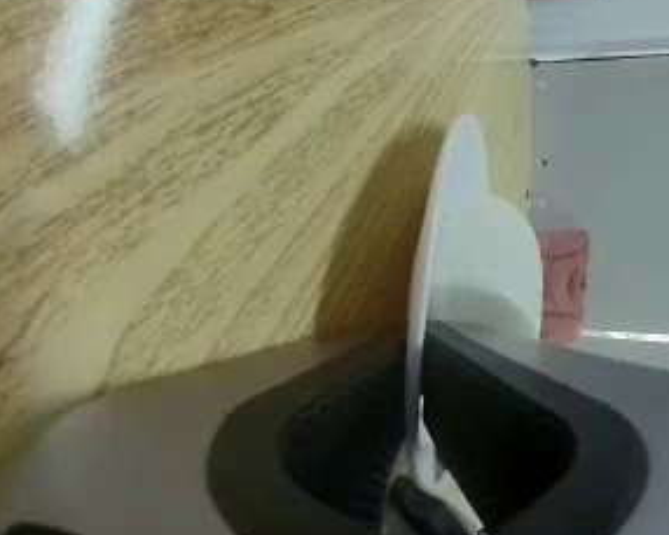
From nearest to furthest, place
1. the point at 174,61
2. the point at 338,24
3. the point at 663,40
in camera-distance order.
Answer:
the point at 174,61, the point at 338,24, the point at 663,40

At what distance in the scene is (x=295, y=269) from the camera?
82 millimetres

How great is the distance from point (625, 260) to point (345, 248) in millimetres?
2139

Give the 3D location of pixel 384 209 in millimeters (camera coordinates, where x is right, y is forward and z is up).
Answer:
(15, 110, 18)

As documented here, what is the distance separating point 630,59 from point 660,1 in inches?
15.57

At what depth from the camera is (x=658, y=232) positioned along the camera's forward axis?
56.16 inches

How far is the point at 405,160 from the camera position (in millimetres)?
119

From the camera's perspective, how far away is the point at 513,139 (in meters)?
0.291

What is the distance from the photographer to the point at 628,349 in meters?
1.641

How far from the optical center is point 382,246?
11.3 centimetres

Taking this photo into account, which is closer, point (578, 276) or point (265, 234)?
point (265, 234)

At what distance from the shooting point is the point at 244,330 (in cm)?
8.7

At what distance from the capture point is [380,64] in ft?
0.300

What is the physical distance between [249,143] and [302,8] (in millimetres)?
33

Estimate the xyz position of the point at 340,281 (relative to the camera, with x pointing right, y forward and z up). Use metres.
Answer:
(0.001, 0.098, -0.004)

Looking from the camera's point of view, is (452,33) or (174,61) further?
(452,33)

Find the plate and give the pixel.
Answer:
(457,258)

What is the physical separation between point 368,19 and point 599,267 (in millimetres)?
2139
